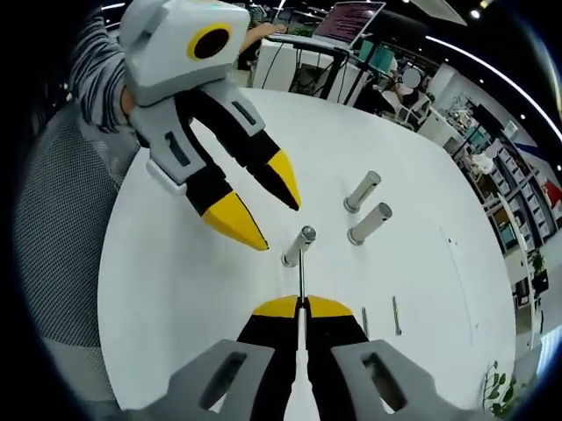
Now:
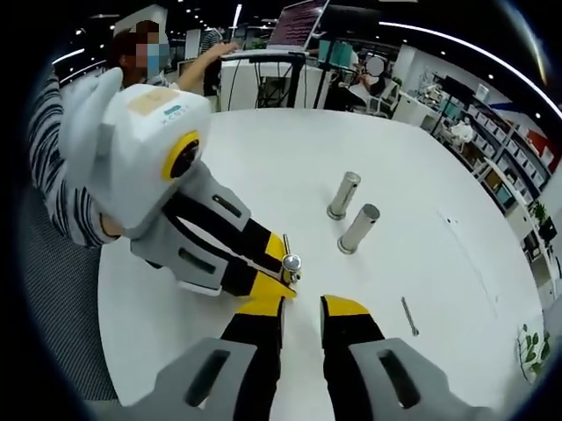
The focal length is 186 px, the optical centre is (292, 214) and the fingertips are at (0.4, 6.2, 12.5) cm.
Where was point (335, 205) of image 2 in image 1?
[351, 199]
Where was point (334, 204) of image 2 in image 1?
[351, 198]
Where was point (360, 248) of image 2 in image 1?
[367, 242]
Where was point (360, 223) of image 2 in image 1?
[372, 219]
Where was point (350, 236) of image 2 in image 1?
[360, 229]
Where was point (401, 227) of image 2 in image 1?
[406, 234]
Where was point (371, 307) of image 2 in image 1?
[365, 299]
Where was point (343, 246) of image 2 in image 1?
[352, 236]
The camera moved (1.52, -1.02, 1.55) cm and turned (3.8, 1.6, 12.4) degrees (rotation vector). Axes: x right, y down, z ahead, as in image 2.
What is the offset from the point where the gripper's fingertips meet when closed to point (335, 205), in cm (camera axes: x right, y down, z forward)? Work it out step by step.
In image 1: (351, 199)
Lens distortion: small
Corrected for the turn = (351, 199) rotated by (-3.8, -1.6, -12.4) degrees = (342, 200)
Shift in x = 342 − 335 = 7 px, too small to triangulate
Depth ≈ 22.7 cm
Right of the camera = (x − centre x) × depth / focal length = (335 − 292) × 22.7 / 186 = 5.2 cm
Down from the camera = (y − centre y) × depth / focal length = (205 − 214) × 22.7 / 186 = -1.1 cm
From the fingertips = (right, down, depth) − fingertips = (5.2, -1.1, 22.7) − (0.4, 6.2, 12.5) = (4.8, -7.3, 10.2) cm
Between the fingers? no
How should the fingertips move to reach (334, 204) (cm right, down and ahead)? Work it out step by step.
In image 1: (351, 198)
Lens distortion: small
Corrected for the turn = (351, 198) rotated by (-3.8, -1.6, -12.4) degrees = (342, 199)
Shift in x = 342 − 334 = 8 px, too small to triangulate
Depth ≈ 22.8 cm
Right of the camera = (x − centre x) × depth / focal length = (334 − 292) × 22.8 / 186 = 5.1 cm
Down from the camera = (y − centre y) × depth / focal length = (204 − 214) × 22.8 / 186 = -1.2 cm
From the fingertips = (right, down, depth) − fingertips = (5.1, -1.2, 22.8) − (0.4, 6.2, 12.5) = (4.7, -7.4, 10.3) cm
Between the fingers? no
